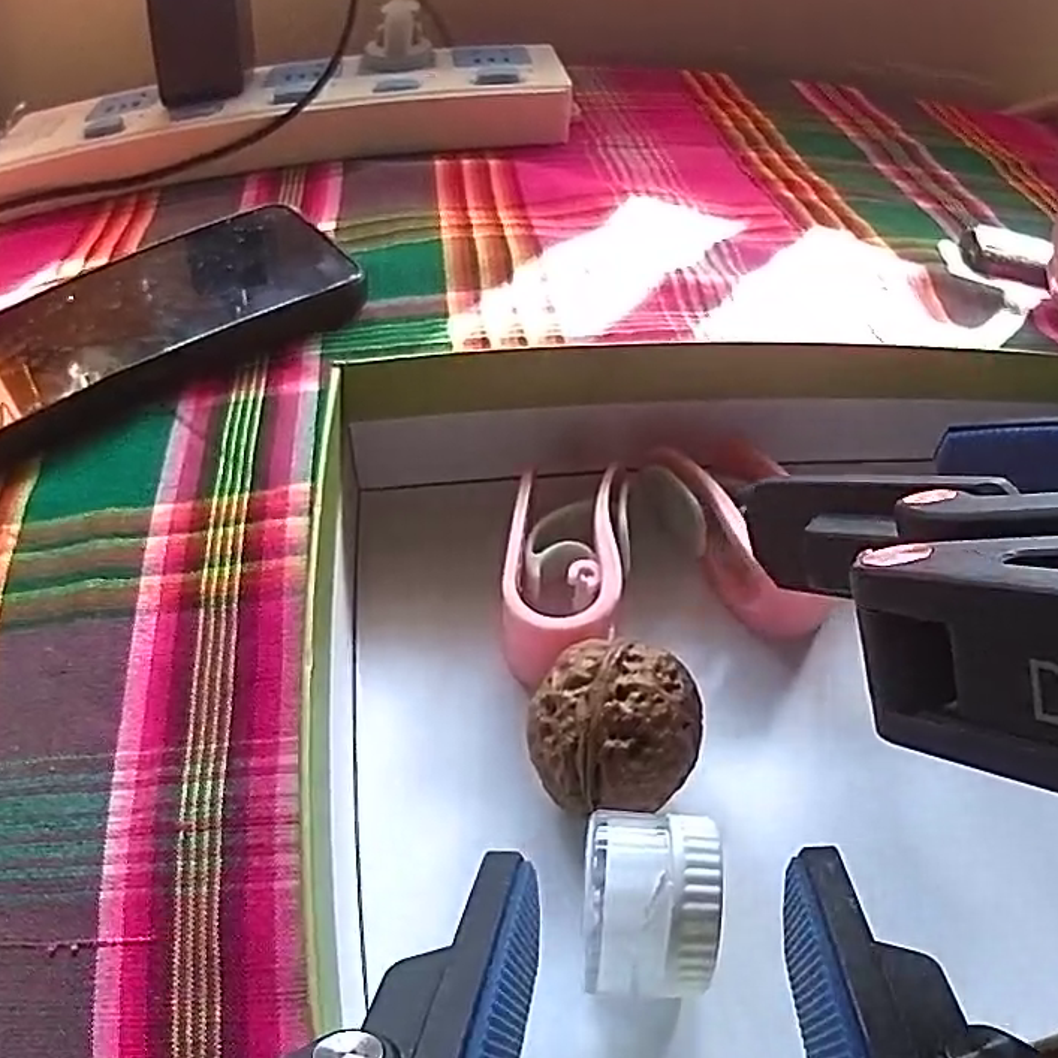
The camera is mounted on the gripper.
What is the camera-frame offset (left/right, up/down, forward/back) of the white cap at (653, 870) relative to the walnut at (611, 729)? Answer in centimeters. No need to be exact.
Right: 1 centimeter, down: 2 centimeters, back: 2 centimeters
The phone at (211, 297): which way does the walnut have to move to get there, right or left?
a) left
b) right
a
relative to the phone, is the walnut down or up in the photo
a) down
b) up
a
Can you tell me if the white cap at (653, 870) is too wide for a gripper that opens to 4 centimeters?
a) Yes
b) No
b
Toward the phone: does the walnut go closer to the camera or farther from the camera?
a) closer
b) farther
b
